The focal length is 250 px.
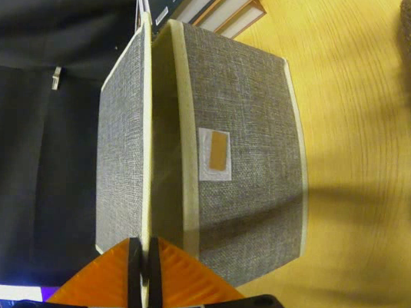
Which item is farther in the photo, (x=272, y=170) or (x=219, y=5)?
(x=219, y=5)

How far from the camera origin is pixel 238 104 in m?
0.213

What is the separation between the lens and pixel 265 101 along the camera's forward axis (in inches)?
9.58

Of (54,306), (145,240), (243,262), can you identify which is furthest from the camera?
(243,262)

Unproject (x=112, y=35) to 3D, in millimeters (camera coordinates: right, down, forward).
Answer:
(-329, -516, 801)

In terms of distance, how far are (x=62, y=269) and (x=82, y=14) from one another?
3.812 feet

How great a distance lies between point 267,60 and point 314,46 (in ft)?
0.267

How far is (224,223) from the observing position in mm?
185

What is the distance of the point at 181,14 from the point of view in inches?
11.60

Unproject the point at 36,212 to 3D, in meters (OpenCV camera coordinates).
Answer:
(-0.658, 0.288, 0.822)

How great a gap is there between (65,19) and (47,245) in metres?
1.019

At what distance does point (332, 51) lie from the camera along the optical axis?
0.257m

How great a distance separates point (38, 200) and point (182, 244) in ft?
3.094

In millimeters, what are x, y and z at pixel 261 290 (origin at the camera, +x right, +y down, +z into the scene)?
(102, 242, 337)

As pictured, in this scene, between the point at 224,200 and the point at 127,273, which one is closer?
the point at 127,273

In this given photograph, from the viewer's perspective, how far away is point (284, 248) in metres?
0.239

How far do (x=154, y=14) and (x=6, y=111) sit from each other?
880mm

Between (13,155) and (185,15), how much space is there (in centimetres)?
92.7

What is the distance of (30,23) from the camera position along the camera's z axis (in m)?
0.613

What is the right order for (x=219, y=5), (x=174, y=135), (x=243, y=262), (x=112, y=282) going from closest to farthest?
(x=112, y=282)
(x=174, y=135)
(x=243, y=262)
(x=219, y=5)

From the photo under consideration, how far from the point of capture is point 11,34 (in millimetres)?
630

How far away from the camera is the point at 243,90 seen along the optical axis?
22.2 centimetres

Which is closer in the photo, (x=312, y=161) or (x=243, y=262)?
(x=243, y=262)
